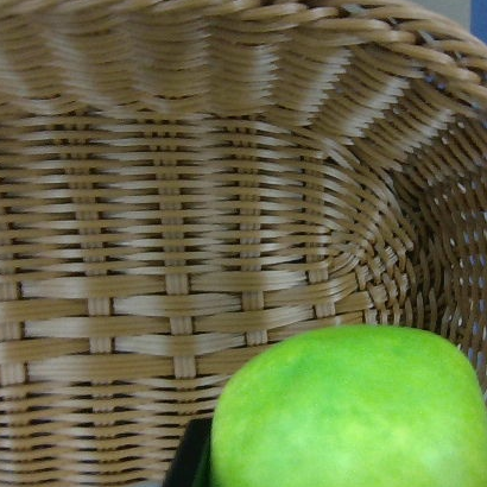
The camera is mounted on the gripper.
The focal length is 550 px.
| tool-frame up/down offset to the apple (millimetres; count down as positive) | -15 |
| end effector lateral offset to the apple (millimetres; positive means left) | -1 |
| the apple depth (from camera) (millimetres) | 137 |
